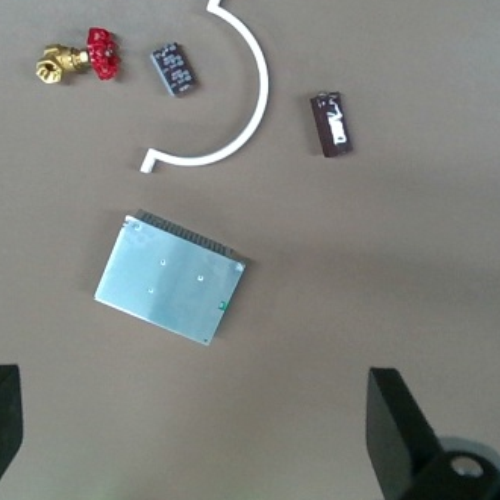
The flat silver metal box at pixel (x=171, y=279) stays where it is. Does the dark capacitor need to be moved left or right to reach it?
left
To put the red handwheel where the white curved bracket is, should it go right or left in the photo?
right
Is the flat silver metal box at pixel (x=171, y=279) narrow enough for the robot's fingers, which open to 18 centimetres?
Yes
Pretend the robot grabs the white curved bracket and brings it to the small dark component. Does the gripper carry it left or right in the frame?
left
